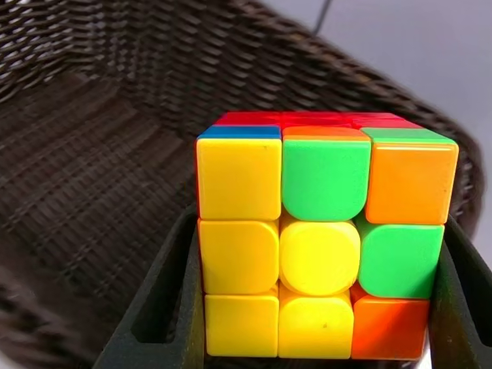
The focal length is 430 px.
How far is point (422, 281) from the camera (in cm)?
10.9
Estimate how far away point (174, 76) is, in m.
0.269
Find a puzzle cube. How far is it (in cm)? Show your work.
Position in the image: (319, 243)
Opposite edges: (279, 254), (359, 258)
Size in pixels = √((359 − 279)² + (258 − 254)²) = 80 px
Real size ≈ 2.0 cm
Distance = focal length × real size ÷ size in pixels = 430 × 2.0 ÷ 80 = 10.8 cm
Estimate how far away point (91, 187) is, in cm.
24.9
